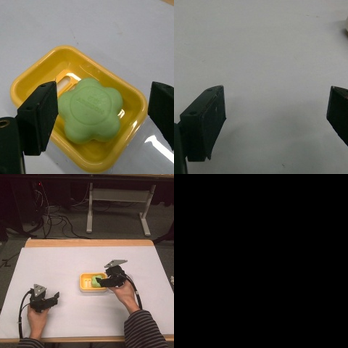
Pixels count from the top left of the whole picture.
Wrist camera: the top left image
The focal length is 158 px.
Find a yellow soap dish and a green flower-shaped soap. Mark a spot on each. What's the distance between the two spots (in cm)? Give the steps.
Yellow soap dish: at (27, 81), depth ≈ 17.6 cm
Green flower-shaped soap: at (90, 109), depth ≈ 14.2 cm
Gap across the image ≈ 7.5 cm
Depth gap = 17.6 − 14.2 = 3.4 cm
Total distance = √(gap across the image² + depth gap²) = √(7.5² + 3.4²) = 8.2 cm
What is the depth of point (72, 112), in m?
0.141
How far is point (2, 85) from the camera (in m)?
0.207
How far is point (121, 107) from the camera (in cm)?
15.3
